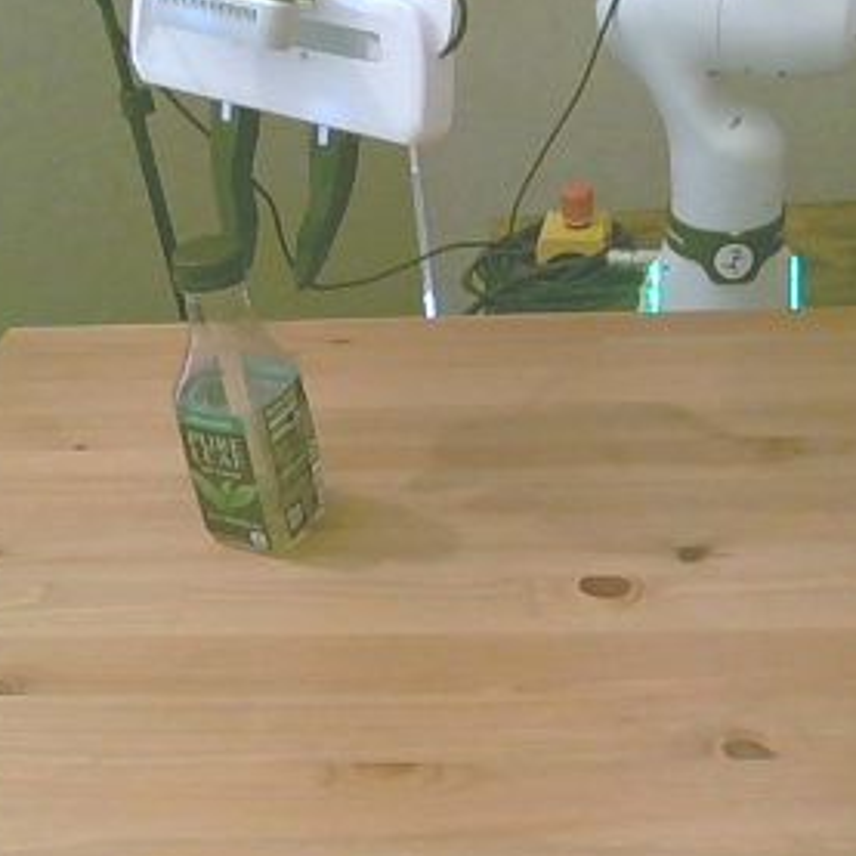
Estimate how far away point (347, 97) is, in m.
0.656
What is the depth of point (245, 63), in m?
0.678
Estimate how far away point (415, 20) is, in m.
0.627
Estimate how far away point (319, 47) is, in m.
0.655
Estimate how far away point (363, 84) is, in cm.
65.0
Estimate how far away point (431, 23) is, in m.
0.634
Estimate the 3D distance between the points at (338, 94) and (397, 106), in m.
0.037
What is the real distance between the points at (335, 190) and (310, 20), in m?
0.093
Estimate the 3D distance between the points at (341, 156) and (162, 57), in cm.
12.3
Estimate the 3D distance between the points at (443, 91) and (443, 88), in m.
0.002
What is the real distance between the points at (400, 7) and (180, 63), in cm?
15.0
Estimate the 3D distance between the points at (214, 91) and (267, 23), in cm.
5.4
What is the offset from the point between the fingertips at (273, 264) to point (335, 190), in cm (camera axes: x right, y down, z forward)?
4.3, -3.8, -3.8
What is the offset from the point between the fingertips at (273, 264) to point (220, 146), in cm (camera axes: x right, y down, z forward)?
-2.6, -6.6, -2.1
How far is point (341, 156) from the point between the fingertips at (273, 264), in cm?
8.8
